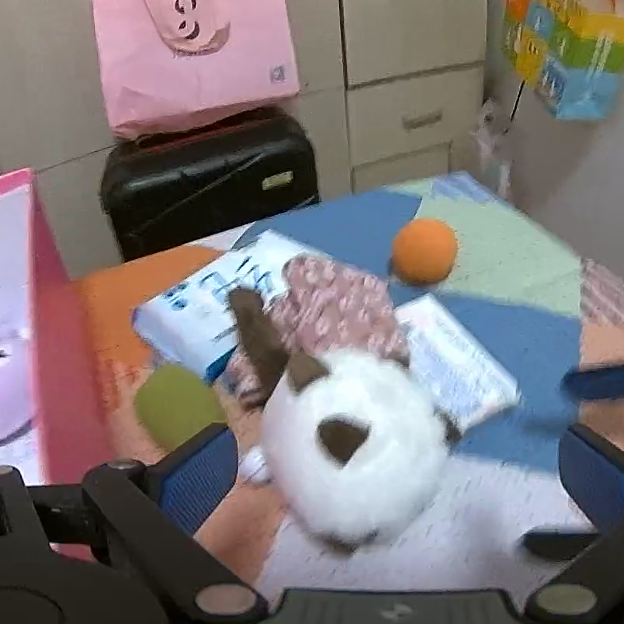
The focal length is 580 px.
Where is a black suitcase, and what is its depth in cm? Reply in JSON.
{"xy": [168, 190], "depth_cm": 82.3}
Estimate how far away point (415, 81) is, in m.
1.18
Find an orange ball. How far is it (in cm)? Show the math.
Position in the image: (422, 253)
Edges: (424, 219), (424, 284)
Size in the image = 284 - 219 = 65 px
Real size: about 4.1 cm
Distance from the camera = focal length * real size / size in the image = 580 * 4.1 / 65 = 36.6 cm
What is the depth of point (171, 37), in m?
0.79
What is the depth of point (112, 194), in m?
0.80
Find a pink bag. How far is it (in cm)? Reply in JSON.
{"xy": [193, 43], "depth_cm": 80.7}
